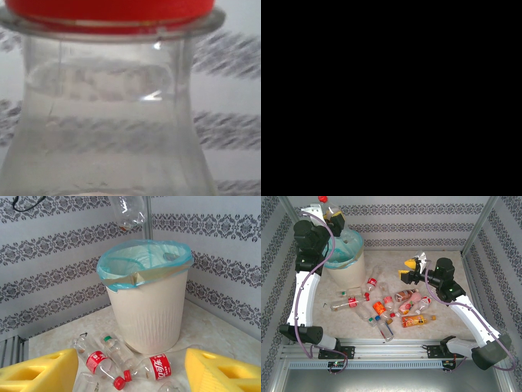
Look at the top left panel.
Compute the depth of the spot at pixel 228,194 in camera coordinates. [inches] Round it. The camera is 24in from the spot at pixel 228,194.
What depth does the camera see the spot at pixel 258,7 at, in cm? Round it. I'd estimate 53cm.
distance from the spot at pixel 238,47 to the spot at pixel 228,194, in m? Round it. I'd say 0.29m.
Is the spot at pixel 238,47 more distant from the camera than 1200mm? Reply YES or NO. NO.
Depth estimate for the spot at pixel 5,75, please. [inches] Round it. Depth: 16in.
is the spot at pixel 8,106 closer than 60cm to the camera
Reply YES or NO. YES.
